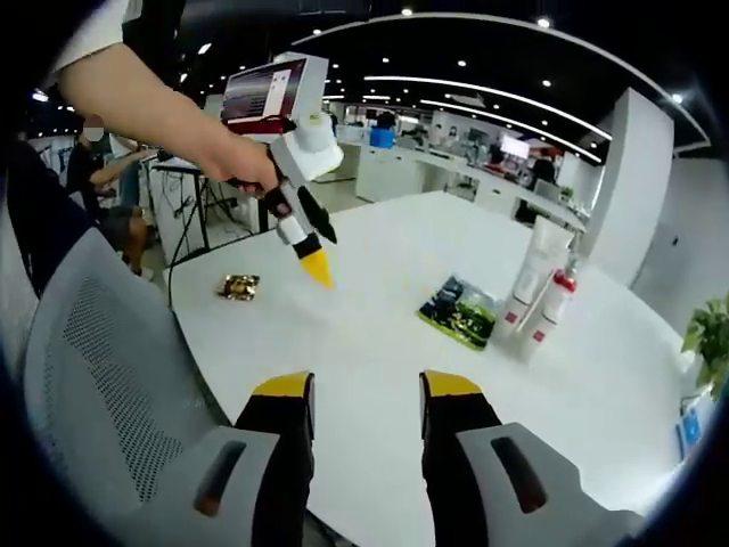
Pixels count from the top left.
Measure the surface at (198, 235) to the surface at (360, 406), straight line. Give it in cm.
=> 179.7 centimeters
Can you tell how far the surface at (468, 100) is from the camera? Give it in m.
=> 4.291 meters
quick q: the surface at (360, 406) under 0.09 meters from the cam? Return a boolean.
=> false
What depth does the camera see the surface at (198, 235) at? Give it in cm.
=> 146.2 centimeters
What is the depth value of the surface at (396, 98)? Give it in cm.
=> 471.9 centimeters
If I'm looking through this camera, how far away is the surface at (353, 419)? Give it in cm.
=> 20.7 centimeters
